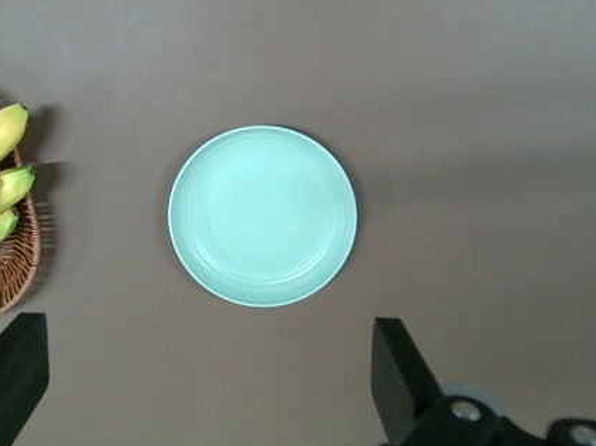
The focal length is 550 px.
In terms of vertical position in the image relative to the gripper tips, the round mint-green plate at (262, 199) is further up.
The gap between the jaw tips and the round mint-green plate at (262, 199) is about 43.7cm.
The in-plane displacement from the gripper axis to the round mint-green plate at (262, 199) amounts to 2.7cm right and 4.0cm down.
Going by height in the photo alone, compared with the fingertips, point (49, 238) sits higher.
